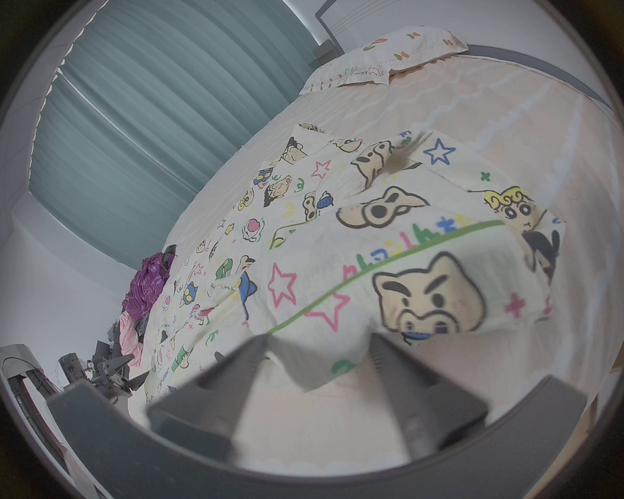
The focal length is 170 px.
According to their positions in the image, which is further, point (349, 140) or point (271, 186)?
point (271, 186)

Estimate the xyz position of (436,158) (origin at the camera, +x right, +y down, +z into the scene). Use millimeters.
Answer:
(102, -75, 107)

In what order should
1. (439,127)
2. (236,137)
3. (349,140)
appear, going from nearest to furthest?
(439,127) → (349,140) → (236,137)

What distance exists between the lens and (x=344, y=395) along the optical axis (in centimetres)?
7.6

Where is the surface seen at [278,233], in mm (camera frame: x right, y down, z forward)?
(-34, -17, 166)

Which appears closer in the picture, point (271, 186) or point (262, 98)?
point (271, 186)

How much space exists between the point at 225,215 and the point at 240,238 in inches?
6.05

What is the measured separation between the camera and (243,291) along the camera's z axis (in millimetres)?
135

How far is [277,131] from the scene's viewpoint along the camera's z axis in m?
0.537

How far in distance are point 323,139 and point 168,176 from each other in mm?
1684

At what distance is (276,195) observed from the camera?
0.235 meters

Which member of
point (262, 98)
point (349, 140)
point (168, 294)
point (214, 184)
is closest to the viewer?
point (349, 140)

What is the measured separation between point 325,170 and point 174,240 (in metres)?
0.965

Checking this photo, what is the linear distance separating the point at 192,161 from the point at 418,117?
1.659 m

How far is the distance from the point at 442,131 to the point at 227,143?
154.8cm

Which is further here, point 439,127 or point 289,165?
point 289,165

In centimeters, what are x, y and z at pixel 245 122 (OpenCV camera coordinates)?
(-53.7, -103.0, 110.9)

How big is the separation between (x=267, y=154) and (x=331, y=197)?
0.372 meters

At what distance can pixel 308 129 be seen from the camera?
24.7cm

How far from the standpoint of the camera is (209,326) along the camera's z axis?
6.15 inches

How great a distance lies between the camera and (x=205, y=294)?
0.226 meters

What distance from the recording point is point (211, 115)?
3.203ft

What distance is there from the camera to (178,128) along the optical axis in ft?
3.082
